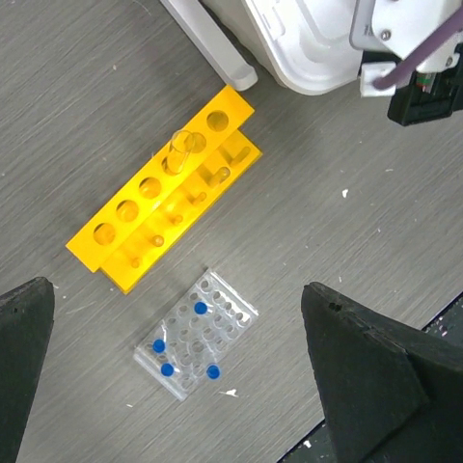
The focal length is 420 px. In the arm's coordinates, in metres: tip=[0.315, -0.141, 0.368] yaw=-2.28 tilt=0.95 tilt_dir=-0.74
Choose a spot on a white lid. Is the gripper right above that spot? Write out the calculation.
White lid: pixel (304, 26)
Spot straight below the gripper: (167, 272)
Error right in the picture ≈ 0.118 m
Error up in the picture ≈ 0.217 m
Picture right, in the arm's axes = (cos(yaw), sin(yaw)) = (cos(-2.28), sin(-2.28)) = (-0.651, -0.759)
Picture up, in the arm's axes = (-sin(yaw), cos(yaw)) = (0.759, -0.651)
Move = error right * picture right + error up * picture up = 0.118 * (-0.651, -0.759) + 0.217 * (0.759, -0.651) = (0.088, -0.231) m
Goal = tip + move = (0.315, -0.141) + (0.088, -0.231) = (0.403, -0.372) m
Distance to move = sqrt(0.088^2 + (-0.231)^2) = 0.247 m
Lined up (within 0.02 m)? 0.247 >= 0.02, so no
